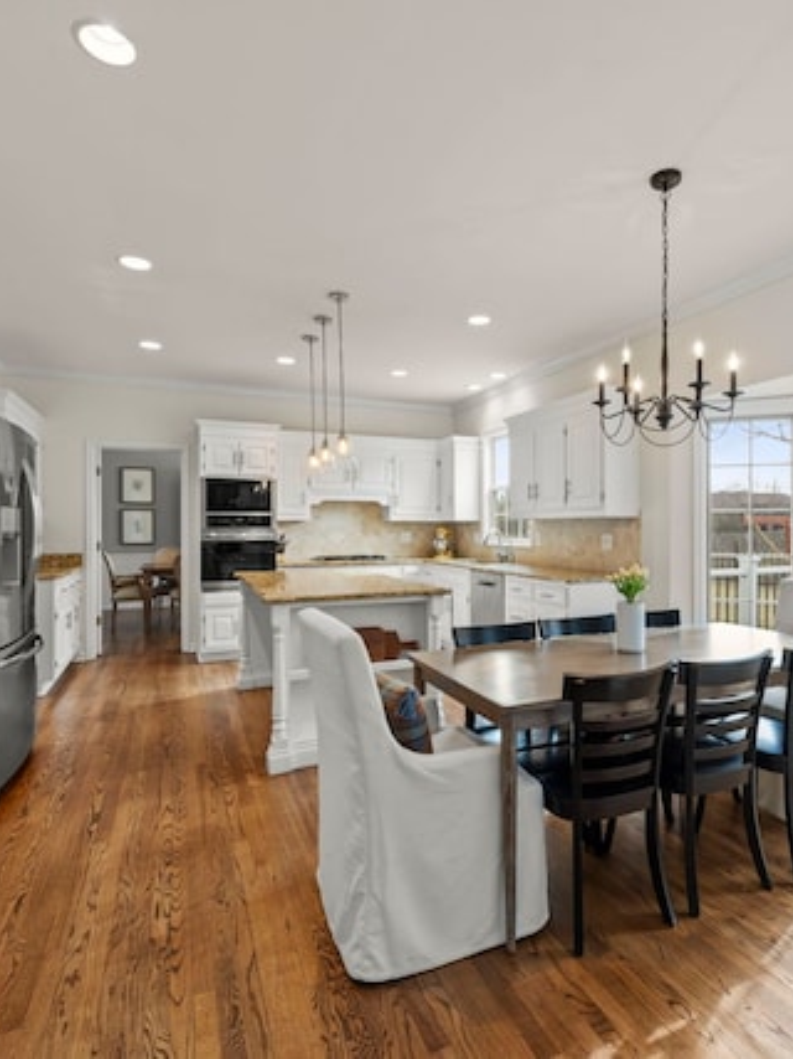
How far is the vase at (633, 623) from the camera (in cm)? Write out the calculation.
Edges: (630, 601), (630, 653)
Physical span ≈ 21.7 cm
Span in pixels = 653 - 601 = 52 px
Focal length ≈ 650 px
Distance = focal length · physical span / span in pixels = 650 · 21.7 / 52 = 271.2 cm
